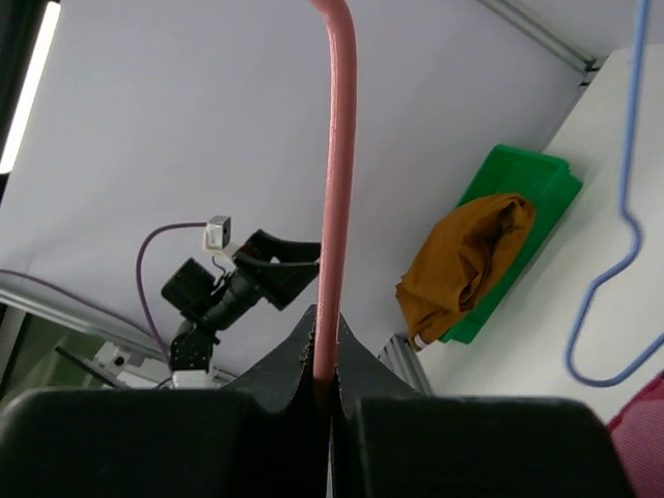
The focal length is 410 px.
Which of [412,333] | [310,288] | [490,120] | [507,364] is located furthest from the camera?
[310,288]

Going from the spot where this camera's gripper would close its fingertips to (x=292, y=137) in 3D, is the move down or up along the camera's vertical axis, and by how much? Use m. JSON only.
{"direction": "up", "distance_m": 0.258}

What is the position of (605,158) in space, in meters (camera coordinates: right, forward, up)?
(0.439, 0.644, 0.151)

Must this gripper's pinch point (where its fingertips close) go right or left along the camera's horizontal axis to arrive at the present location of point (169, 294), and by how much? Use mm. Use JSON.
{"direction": "left", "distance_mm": 238}

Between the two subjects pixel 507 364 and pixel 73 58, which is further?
pixel 73 58

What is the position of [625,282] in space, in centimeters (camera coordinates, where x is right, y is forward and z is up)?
(38.1, 52.2, -3.9)

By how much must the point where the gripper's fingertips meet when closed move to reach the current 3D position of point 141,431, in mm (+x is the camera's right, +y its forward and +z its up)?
(-11, -117, 6)

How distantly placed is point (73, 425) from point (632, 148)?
751mm

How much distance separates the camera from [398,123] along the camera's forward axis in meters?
0.847

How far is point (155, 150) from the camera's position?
32.74 inches

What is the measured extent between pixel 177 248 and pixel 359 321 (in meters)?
0.465

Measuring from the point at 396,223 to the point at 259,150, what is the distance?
0.341 m

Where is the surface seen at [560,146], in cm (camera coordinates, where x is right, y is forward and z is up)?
(43.1, 75.8, 19.9)

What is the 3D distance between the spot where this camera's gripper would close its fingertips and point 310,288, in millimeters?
826

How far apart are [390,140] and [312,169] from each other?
6.91 inches

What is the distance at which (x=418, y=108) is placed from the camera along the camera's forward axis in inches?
33.02

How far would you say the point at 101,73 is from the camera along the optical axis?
2.530ft

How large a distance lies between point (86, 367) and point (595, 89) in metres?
1.119

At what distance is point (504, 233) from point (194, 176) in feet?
2.030

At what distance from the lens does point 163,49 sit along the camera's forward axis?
2.507 ft

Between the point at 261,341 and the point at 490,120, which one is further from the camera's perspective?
the point at 261,341

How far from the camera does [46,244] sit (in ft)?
2.913

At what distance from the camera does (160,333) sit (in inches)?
38.79

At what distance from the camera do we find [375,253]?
952mm

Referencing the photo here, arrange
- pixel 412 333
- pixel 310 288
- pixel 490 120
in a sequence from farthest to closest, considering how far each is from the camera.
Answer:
pixel 310 288
pixel 490 120
pixel 412 333

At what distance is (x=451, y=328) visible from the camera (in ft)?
2.386
